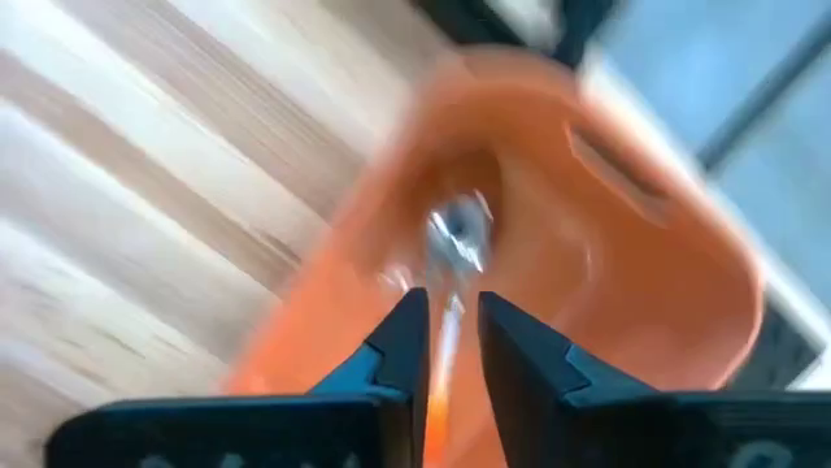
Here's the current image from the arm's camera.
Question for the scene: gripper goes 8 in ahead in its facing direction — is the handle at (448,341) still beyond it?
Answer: no
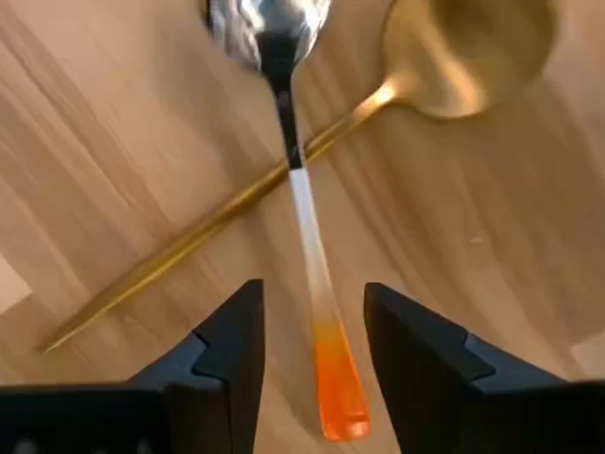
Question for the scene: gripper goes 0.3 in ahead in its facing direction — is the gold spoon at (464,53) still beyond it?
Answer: yes
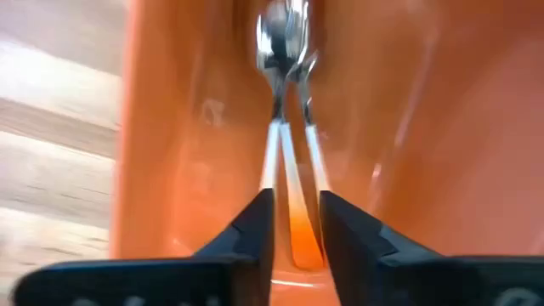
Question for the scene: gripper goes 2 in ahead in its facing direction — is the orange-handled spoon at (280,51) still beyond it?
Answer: no
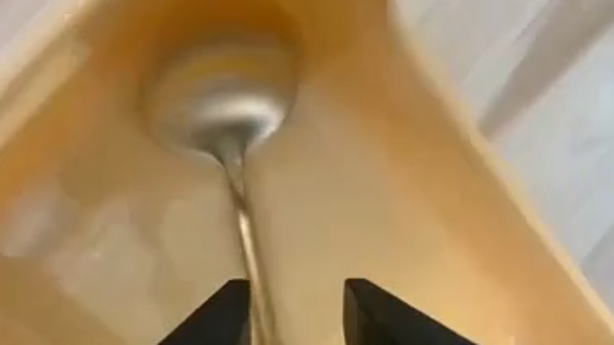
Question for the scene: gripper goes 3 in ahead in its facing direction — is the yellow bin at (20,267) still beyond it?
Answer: no
